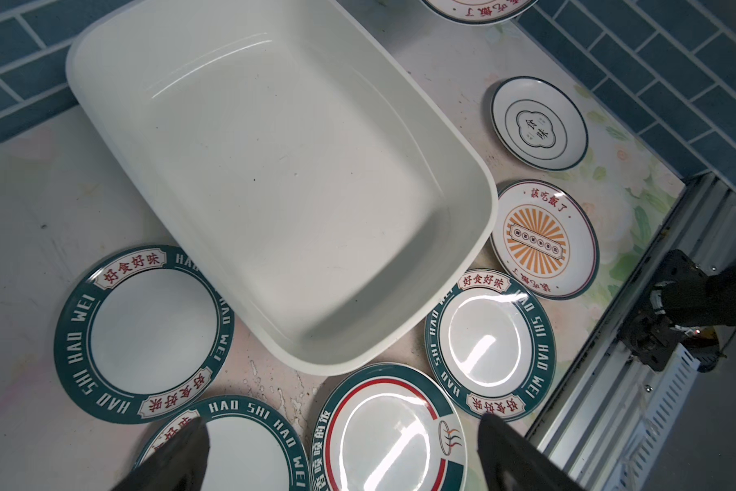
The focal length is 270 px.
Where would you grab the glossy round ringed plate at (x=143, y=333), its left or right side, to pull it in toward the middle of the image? right
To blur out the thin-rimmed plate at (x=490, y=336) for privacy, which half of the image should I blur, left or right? right
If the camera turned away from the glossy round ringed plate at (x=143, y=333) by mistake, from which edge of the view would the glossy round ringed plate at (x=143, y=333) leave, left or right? left
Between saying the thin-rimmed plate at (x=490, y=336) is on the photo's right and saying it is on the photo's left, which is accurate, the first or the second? the first
